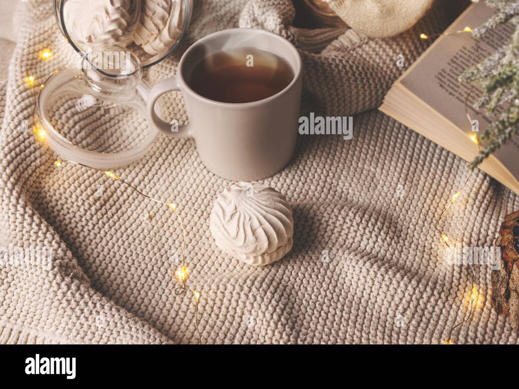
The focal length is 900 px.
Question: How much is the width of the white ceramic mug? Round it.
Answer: Around 0.10 m, I'd say.

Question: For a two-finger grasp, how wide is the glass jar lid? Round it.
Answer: That'd be about 0.09 m.

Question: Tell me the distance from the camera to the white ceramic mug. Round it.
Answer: Roughly 0.60 m from the viewpoint.

